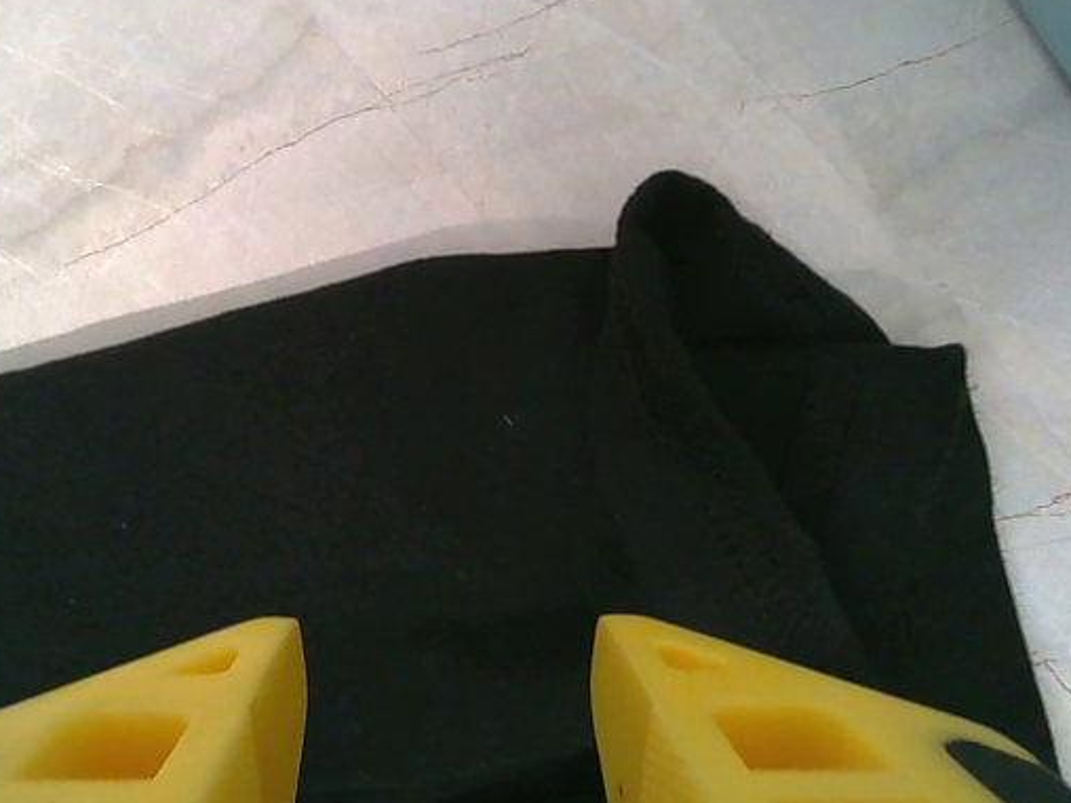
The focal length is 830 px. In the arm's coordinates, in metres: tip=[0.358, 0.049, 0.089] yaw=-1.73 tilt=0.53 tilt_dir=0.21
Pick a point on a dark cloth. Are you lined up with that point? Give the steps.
Dark cloth: pixel (445, 460)
Where the gripper would land: (518, 540)
Offset right in the picture: about -0.015 m
Offset up in the picture: about 0.015 m
Picture right, in the arm's axes = (cos(yaw), sin(yaw)) = (cos(-1.73), sin(-1.73)) = (-0.159, -0.987)
Picture up, in the arm's axes = (-sin(yaw), cos(yaw)) = (0.987, -0.159)
Move = offset right * picture right + offset up * picture up = -0.015 * (-0.159, -0.987) + 0.015 * (0.987, -0.159) = (0.017, 0.012) m
Target = tip + move = (0.358, 0.049) + (0.017, 0.012) = (0.375, 0.061) m
Distance to move = sqrt(0.017^2 + 0.012^2) = 0.021 m
Lined up (within 0.02 m)? 0.021 >= 0.02, so no
